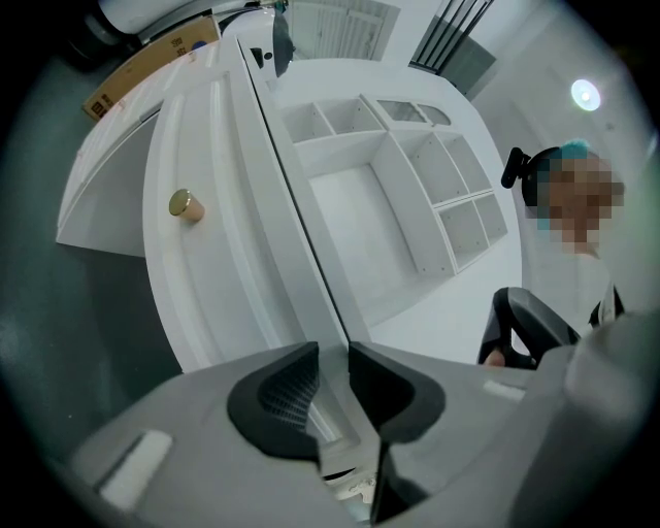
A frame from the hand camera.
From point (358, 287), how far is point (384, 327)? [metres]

0.247

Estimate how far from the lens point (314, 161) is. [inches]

23.5

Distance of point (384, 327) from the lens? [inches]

28.4

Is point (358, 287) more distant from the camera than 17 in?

Yes

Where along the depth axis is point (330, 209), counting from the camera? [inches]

28.3

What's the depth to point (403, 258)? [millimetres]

757

